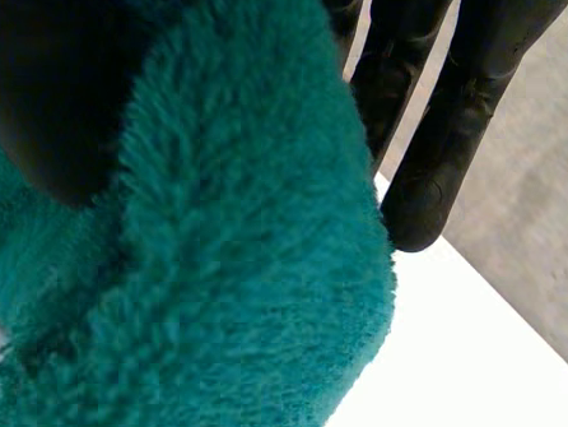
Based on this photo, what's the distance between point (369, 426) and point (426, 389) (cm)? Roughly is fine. 7 cm
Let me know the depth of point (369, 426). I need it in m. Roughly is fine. 0.21 m
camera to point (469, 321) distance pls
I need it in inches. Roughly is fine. 16 in
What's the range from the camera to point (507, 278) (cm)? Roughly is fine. 58 cm
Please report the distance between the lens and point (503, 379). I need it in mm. 359 mm
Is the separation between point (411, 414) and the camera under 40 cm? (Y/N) Y
